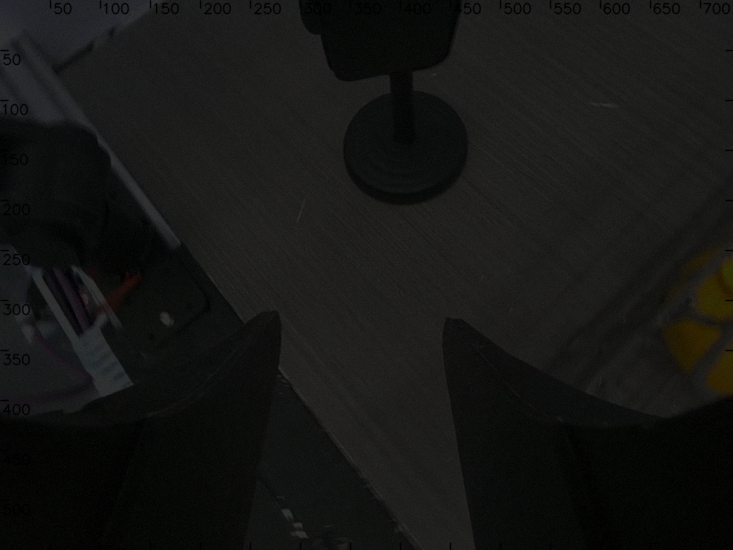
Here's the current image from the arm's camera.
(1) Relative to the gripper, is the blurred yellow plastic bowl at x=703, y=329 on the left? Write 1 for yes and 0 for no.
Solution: 0
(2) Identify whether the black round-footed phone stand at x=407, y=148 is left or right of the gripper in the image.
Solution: Right.
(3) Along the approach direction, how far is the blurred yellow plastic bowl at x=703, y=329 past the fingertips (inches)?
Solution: 2.2 inches.
